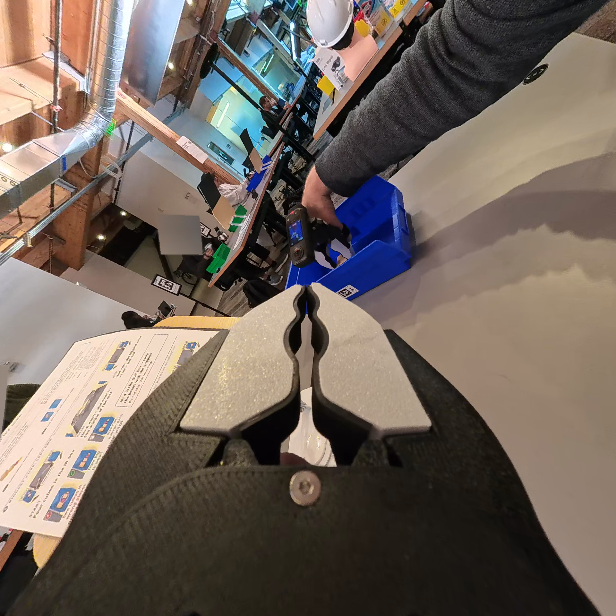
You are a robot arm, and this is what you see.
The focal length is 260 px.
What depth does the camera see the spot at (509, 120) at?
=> about 0.45 m
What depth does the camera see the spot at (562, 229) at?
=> about 0.31 m
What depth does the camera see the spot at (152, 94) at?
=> about 3.72 m
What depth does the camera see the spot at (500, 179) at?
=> about 0.41 m
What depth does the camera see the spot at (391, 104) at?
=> about 0.35 m
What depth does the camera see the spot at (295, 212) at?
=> about 0.49 m
